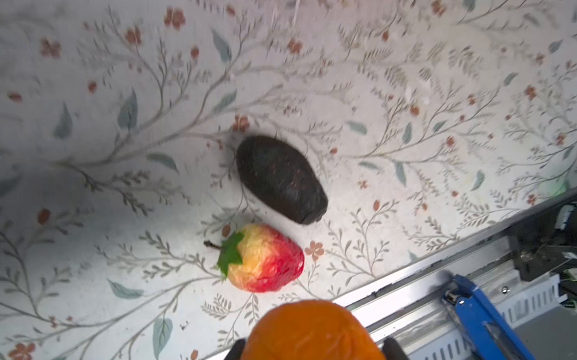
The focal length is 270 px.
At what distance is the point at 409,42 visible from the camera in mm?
296

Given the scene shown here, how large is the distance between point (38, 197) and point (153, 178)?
79 millimetres

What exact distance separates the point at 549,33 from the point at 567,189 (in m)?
0.196

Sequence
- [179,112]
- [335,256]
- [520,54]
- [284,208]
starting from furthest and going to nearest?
[520,54] → [335,256] → [179,112] → [284,208]

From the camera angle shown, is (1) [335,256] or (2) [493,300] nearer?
(1) [335,256]

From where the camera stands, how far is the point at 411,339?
27.6 cm

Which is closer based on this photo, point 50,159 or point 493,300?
point 50,159

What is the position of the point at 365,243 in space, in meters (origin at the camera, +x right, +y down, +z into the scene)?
(0.082, 0.063, 0.274)

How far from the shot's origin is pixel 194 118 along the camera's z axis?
24.8 cm

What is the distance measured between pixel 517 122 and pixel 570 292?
23.0 centimetres

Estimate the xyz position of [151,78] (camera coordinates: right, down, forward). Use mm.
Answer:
(-112, -77, 243)

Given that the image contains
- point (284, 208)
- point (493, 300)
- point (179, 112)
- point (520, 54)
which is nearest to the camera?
point (284, 208)

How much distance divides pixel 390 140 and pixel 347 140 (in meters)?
0.051

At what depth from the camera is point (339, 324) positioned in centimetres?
7.5

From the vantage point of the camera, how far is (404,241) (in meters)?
0.283

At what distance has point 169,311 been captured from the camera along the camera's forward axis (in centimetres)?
23.5

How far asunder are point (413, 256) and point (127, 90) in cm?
31.1

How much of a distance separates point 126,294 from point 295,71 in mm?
236

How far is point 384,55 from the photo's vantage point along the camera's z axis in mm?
289

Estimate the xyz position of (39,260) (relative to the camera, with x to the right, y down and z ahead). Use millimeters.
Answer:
(-187, 59, 221)

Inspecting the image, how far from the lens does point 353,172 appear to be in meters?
0.276

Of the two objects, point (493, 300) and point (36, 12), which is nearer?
point (36, 12)

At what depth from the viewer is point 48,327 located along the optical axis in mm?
219
